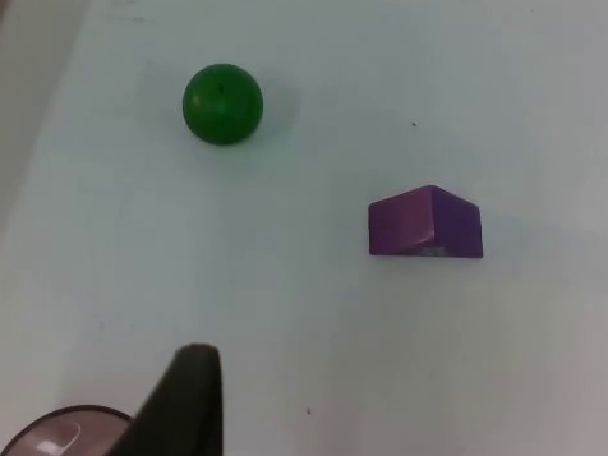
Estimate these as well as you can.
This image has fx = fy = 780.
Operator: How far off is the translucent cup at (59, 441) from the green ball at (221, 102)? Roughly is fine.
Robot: Around 8 inches.
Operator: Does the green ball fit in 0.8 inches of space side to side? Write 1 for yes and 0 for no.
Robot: 0
